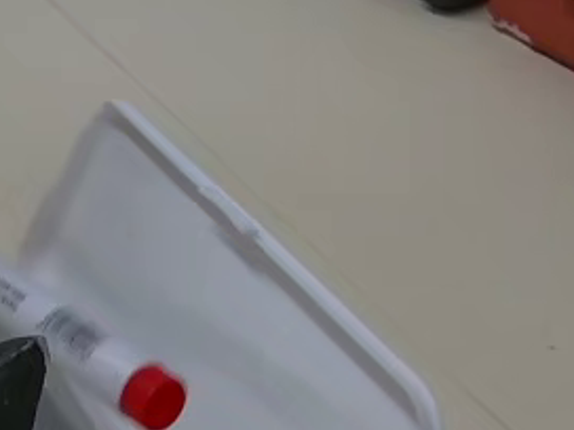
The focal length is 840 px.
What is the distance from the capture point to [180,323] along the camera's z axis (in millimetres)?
285

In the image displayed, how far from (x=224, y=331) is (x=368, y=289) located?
168mm

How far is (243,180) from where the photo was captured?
50.6 centimetres

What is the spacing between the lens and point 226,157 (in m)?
0.527

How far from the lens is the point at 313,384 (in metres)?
0.246

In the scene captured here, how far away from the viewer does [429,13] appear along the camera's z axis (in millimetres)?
749

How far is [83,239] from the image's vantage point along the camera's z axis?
331 millimetres

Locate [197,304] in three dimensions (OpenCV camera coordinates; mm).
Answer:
(-30, 31, 281)

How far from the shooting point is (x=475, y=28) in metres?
0.731

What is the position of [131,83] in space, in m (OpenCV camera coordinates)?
(-0.110, -0.092, 0.597)

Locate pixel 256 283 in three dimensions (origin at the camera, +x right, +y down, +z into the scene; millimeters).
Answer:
(-10, 22, 266)

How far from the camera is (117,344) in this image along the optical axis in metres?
0.230

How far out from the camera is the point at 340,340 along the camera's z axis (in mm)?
238

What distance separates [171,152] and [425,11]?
1.667ft
